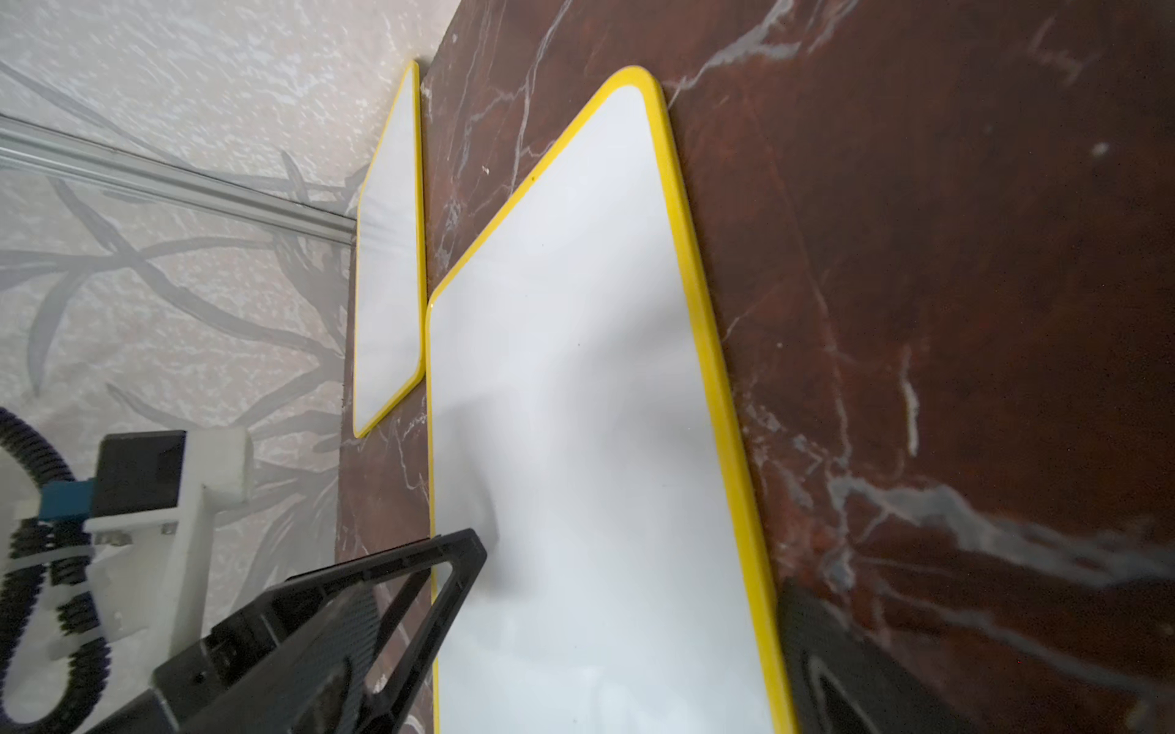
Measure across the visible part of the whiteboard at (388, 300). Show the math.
Real size: about 29.7 cm
Opposite edges: (387, 411), (392, 107)
Size in pixels = sqrt((392 - 387)^2 + (411 - 107)^2) = 304 px
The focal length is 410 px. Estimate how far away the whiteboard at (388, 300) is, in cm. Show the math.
Depth = focal length * real size / size in pixels = 410 * 29.7 / 304 = 40.1 cm
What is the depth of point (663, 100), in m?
0.141
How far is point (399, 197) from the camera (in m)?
0.375
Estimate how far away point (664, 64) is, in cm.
14.3
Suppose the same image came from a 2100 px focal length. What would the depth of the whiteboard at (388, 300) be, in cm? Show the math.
Depth = focal length * real size / size in pixels = 2100 * 29.7 / 304 = 205.2 cm
